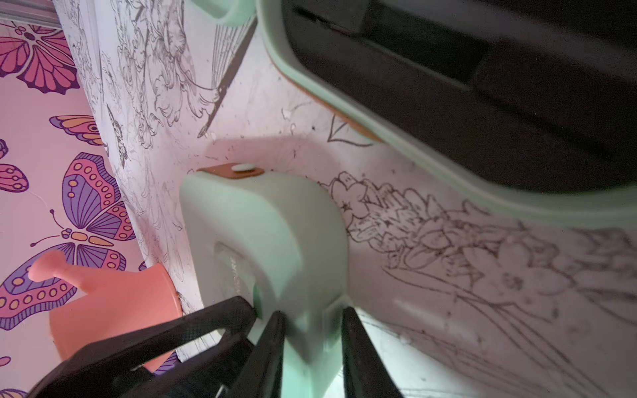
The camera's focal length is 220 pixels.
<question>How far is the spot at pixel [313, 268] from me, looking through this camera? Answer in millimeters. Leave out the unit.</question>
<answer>80</answer>
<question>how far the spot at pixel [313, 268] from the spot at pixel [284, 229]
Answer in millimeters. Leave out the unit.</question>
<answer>17</answer>
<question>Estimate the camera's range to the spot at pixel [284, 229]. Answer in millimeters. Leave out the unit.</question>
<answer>80</answer>
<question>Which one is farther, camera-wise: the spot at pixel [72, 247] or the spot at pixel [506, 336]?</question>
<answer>spot at pixel [72, 247]</answer>
